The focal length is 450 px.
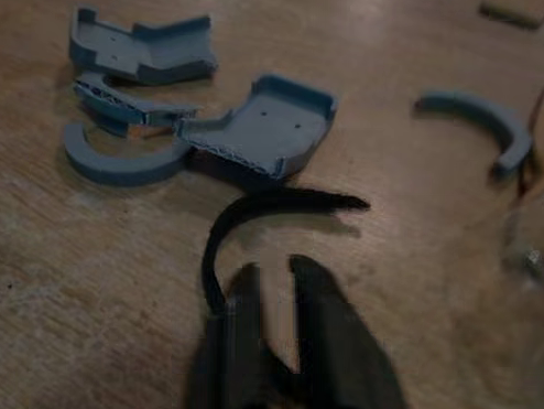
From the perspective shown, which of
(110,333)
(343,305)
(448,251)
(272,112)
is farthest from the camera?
(272,112)

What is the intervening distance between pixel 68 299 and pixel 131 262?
0.03 m

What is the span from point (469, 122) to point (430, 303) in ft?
0.38

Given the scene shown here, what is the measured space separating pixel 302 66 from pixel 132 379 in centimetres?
19.8

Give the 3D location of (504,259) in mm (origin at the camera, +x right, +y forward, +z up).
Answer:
(90, 178, -21)

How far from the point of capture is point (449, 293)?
16.6 cm

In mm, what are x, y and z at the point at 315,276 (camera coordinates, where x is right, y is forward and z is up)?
(9, 91, -15)

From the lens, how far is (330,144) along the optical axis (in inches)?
8.59

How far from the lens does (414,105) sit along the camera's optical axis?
0.24m

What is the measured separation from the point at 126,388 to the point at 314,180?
0.11 m

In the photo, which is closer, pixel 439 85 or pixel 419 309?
pixel 419 309

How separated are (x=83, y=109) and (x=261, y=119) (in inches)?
3.71

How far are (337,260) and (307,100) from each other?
3.68 inches

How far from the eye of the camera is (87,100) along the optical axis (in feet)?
0.69

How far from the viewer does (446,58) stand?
28.0 cm

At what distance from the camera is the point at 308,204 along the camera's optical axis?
19.0 centimetres

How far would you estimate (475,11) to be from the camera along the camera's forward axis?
1.075 feet

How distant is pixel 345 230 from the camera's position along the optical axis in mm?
181

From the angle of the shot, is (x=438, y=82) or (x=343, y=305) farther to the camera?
(x=438, y=82)

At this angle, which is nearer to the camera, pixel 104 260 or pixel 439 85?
pixel 104 260

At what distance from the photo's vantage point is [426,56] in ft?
0.92

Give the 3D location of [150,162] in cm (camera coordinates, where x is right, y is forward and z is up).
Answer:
(-5.4, 19.2, 1.8)

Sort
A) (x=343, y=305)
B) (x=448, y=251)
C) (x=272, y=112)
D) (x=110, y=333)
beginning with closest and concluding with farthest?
(x=343, y=305), (x=110, y=333), (x=448, y=251), (x=272, y=112)
